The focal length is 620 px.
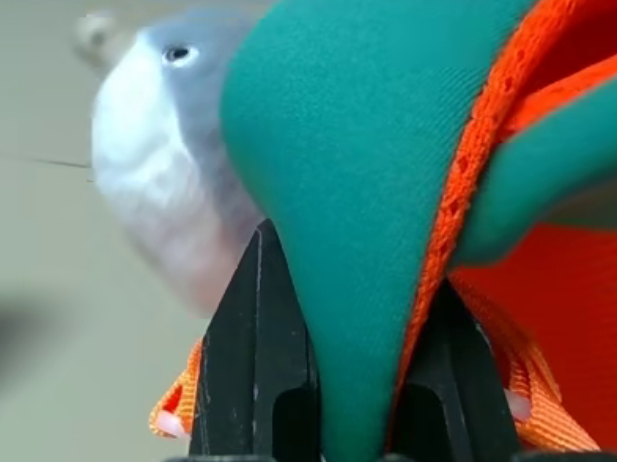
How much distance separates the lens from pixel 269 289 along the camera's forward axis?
9.0 centimetres

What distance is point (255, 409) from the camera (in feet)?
0.257

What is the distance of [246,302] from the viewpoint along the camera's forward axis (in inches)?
3.46

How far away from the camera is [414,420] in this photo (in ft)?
0.283

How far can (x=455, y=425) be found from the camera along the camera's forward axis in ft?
0.260

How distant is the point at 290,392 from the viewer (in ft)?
0.267

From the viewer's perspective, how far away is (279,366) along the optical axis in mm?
83

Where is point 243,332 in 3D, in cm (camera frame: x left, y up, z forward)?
(0.9, -1.4, 8.5)

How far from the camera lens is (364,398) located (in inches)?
3.33

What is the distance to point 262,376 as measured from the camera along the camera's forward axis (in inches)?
3.23
